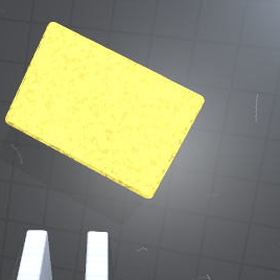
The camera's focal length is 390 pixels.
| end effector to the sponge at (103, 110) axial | 105 millimetres |
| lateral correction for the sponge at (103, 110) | Right |
